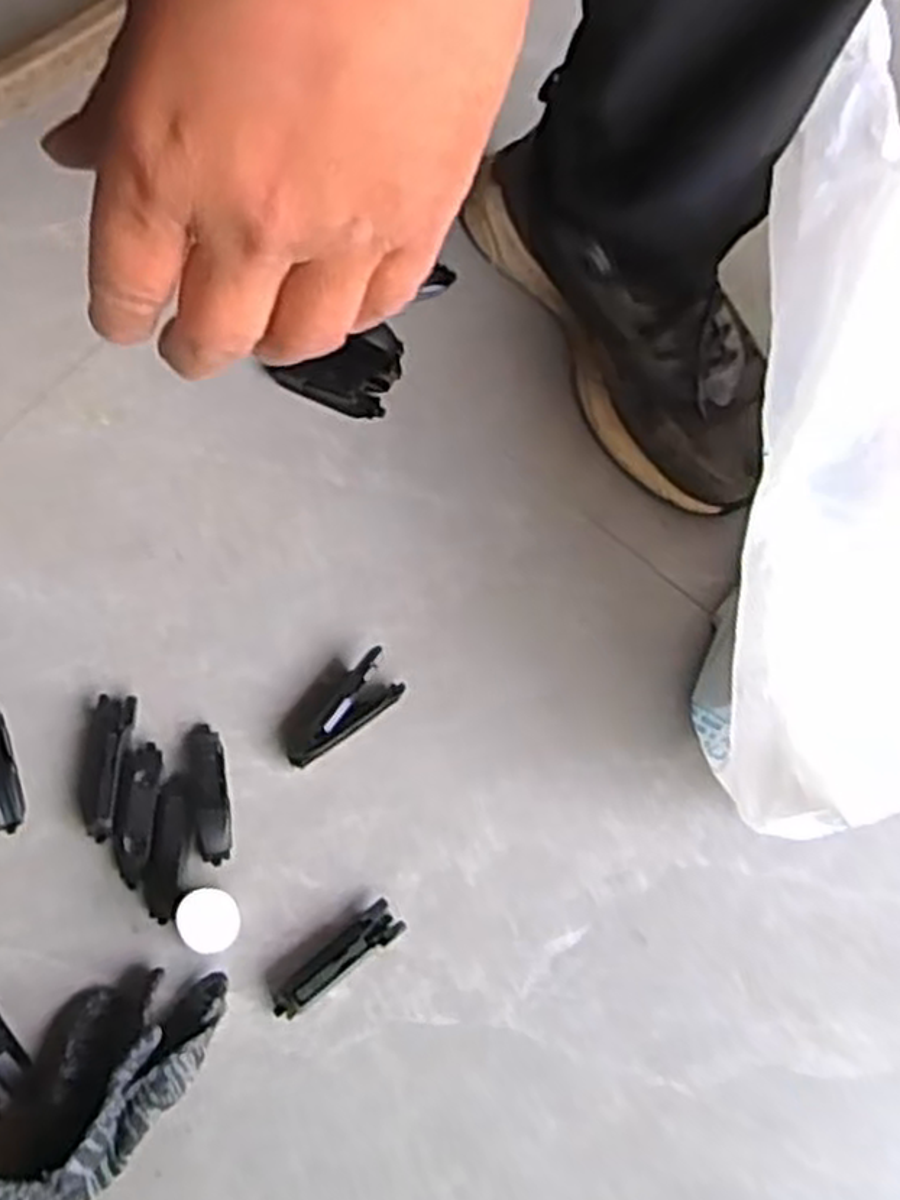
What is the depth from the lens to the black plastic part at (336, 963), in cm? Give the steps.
Edge pixels: (273, 1013), (398, 918)
Real size across the view ≈ 8.9 cm
Apparent size = sqrt((398 - 273)^2 + (1013 - 918)^2) = 157 px
Focal length ≈ 1040 px
Distance = focal length * real size / apparent size = 1040 * 8.9 / 157 = 59.0 cm
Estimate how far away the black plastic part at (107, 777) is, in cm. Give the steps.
Edge pixels: (116, 696), (99, 842)
Real size across the view ≈ 8.6 cm
Apparent size = sqrt((116 - 99)^2 + (842 - 696)^2) = 147 px
Distance = focal length * real size / apparent size = 1040 * 8.6 / 147 = 60.8 cm
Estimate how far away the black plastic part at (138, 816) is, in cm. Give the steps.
Edge pixels: (149, 742), (128, 887)
Real size across the view ≈ 8.5 cm
Apparent size = sqrt((149 - 128)^2 + (887 - 742)^2) = 147 px
Distance = focal length * real size / apparent size = 1040 * 8.5 / 147 = 60.1 cm
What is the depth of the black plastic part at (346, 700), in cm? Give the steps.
Edge pixels: (382, 654), (288, 749)
Real size across the view ≈ 8.0 cm
Apparent size = sqrt((382 - 288)^2 + (749 - 654)^2) = 134 px
Distance = focal length * real size / apparent size = 1040 * 8.0 / 134 = 62.1 cm
